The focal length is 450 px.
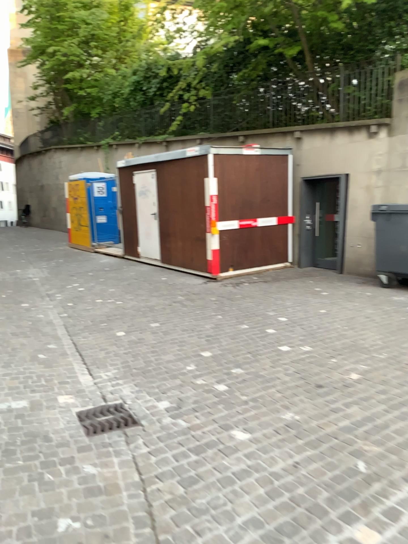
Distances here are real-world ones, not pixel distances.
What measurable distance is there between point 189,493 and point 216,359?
2054mm

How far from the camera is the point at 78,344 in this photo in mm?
4914

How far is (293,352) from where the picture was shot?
448 cm

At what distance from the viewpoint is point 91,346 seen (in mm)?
4859

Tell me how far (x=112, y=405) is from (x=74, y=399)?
13.6 inches

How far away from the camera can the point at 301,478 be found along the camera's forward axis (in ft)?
8.09

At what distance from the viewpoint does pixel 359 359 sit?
4.22m

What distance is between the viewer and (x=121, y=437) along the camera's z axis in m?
2.99

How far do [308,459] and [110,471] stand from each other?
1.15 metres

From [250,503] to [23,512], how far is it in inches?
44.3

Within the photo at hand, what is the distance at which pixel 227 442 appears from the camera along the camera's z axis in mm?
2883

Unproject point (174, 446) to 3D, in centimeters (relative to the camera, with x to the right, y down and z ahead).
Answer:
(-19, 111, 286)

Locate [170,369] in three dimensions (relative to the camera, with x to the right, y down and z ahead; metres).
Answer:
(-0.32, 0.92, 4.20)

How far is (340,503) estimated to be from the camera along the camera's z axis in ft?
7.38

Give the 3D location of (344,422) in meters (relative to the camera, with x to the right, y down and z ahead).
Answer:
(0.94, 1.03, 3.05)

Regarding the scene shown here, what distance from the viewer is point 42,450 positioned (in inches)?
110
